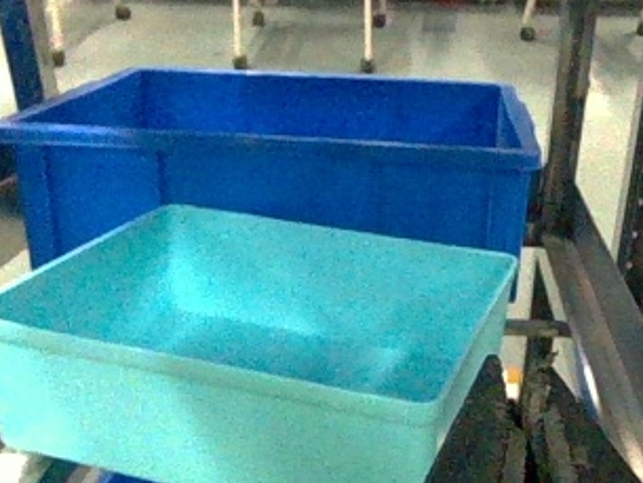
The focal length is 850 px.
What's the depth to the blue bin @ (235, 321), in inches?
31.1 inches.
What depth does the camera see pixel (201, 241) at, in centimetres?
78.1 centimetres.
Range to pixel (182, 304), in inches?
31.8 inches.
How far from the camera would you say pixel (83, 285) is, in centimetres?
69.2 centimetres.
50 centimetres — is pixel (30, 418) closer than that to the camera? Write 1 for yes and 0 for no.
0
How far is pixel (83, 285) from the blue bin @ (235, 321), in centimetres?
15.0 centimetres.
